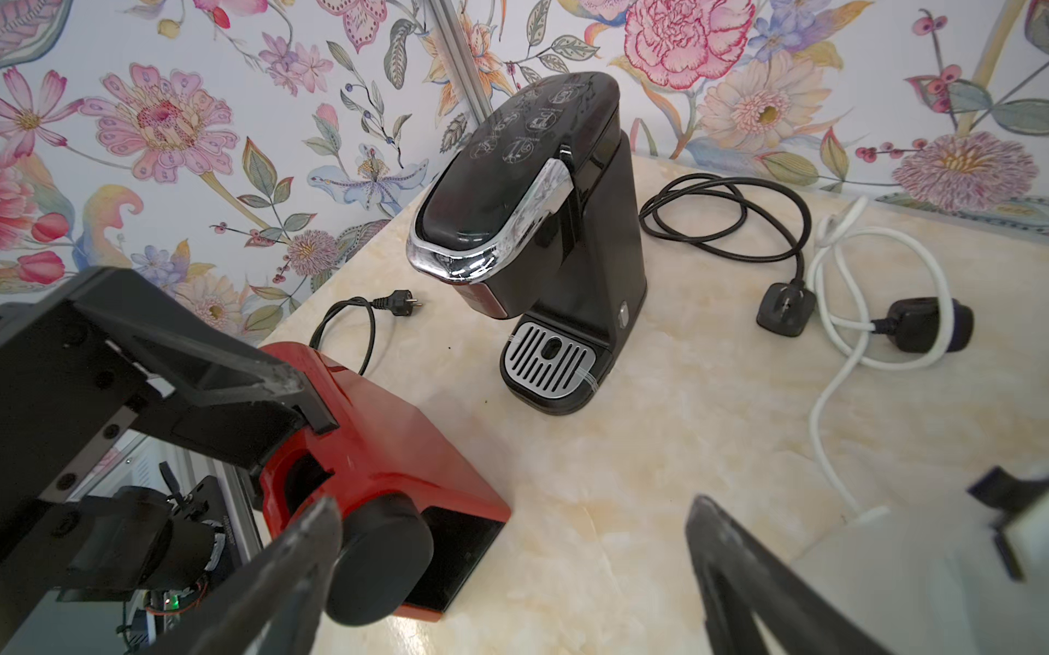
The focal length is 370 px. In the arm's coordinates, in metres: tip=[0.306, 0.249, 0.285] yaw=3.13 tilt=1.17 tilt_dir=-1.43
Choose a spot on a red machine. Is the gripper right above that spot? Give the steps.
Red machine: pixel (377, 460)
Going straight down, the gripper lands at: (622, 600)
Error right in the picture: about -0.112 m
Error up in the picture: about 0.051 m
Picture right, in the arm's axes = (cos(yaw), sin(yaw)) = (cos(3.13), sin(3.13)) = (-1.000, 0.012)
Picture up, in the arm's axes = (-sin(yaw), cos(yaw)) = (-0.012, -1.000)
Move = error right * picture right + error up * picture up = -0.112 * (-1.000, 0.012) + 0.051 * (-0.012, -1.000) = (0.111, -0.052) m
Target = tip + move = (0.306, 0.249) + (0.111, -0.052) = (0.417, 0.197) m
Distance to move = sqrt(0.111^2 + (-0.052)^2) = 0.123 m
Lined up (within 0.02 m)? 0.123 >= 0.02, so no
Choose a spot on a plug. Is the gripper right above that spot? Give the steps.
Plug: pixel (788, 303)
Going straight down, the gripper lands at: (622, 600)
Error right in the picture: about 0.195 m
Error up in the picture: about 0.210 m
Picture right, in the arm's axes = (cos(yaw), sin(yaw)) = (cos(3.13), sin(3.13)) = (-1.000, 0.012)
Picture up, in the arm's axes = (-sin(yaw), cos(yaw)) = (-0.012, -1.000)
Move = error right * picture right + error up * picture up = 0.195 * (-1.000, 0.012) + 0.210 * (-0.012, -1.000) = (-0.198, -0.208) m
Target = tip + move = (0.306, 0.249) + (-0.198, -0.208) = (0.108, 0.041) m
Distance to move = sqrt((-0.198)^2 + (-0.208)^2) = 0.287 m
Lined up (within 0.02 m)? 0.287 >= 0.02, so no
